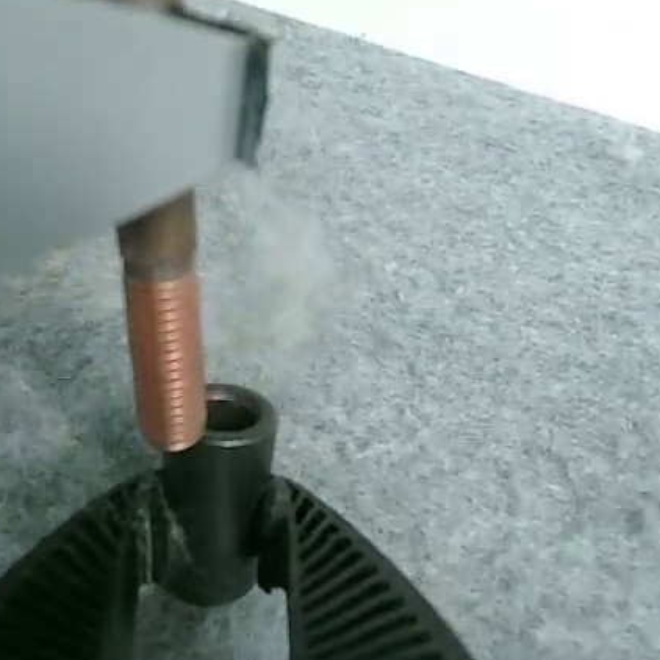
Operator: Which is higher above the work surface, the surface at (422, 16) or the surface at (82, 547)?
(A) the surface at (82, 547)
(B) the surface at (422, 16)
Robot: A
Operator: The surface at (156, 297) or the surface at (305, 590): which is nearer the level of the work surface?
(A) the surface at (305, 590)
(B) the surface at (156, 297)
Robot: A
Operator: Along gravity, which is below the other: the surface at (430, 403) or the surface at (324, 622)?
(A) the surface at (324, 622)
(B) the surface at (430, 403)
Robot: B
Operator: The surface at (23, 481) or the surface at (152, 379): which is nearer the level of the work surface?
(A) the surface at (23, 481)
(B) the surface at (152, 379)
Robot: A
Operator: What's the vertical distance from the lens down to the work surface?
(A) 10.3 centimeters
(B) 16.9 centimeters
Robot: B
